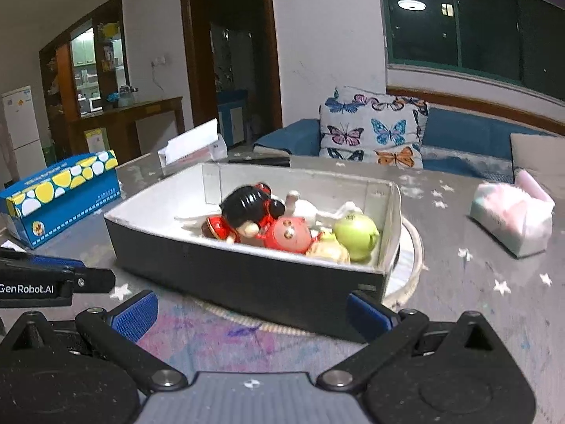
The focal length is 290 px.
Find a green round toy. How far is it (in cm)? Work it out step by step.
Position in the image: (354, 231)
Edge pixels: (345, 216), (370, 253)
Size in the image = √((370 - 345)² + (253 - 216)²) = 45 px
True size ≈ 4.5 cm
Distance = focal length · true size / size in the image = 290 · 4.5 / 45 = 29.0 cm
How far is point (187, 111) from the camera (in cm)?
251.7
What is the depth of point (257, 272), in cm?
21.8
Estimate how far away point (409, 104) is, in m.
1.425
